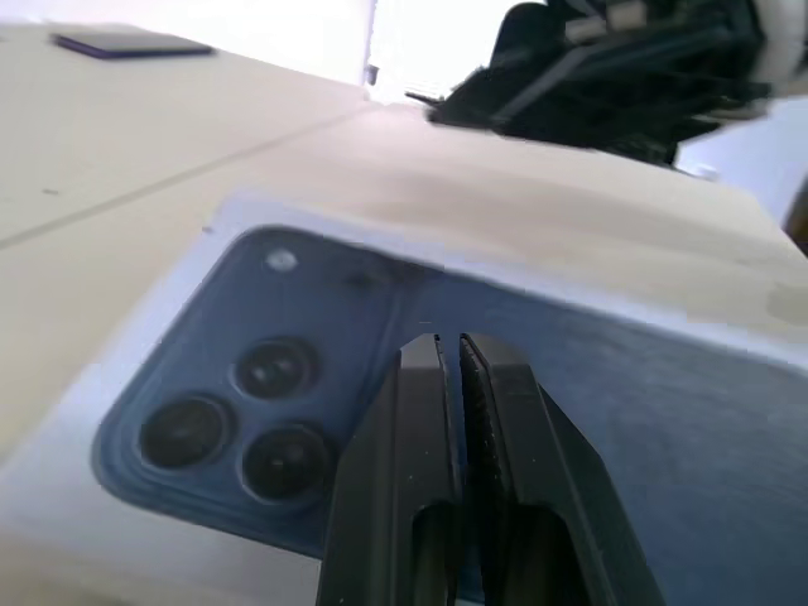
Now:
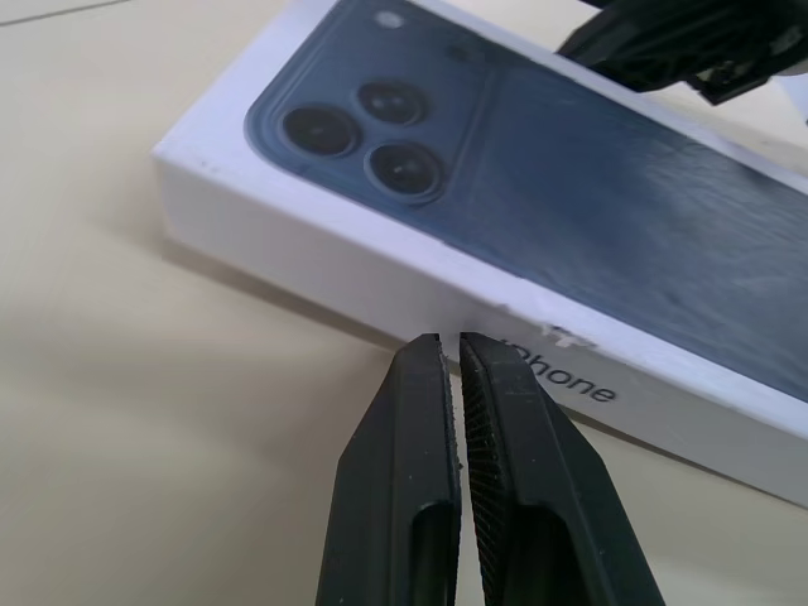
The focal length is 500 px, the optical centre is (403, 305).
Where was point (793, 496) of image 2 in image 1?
out of view
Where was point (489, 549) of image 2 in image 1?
on the gripper
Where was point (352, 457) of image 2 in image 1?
on the gripper
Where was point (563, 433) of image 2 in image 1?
on the gripper
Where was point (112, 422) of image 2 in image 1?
out of view
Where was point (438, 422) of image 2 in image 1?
on the gripper
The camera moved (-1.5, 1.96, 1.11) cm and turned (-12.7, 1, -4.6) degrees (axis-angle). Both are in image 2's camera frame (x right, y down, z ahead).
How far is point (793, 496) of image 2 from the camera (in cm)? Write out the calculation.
In image 1: out of view, so can't triangulate
Depth ≈ 12.2 cm
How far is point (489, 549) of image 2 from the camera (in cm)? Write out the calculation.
In image 1: it moves with the camera, so can't triangulate
Depth ≈ 6.7 cm
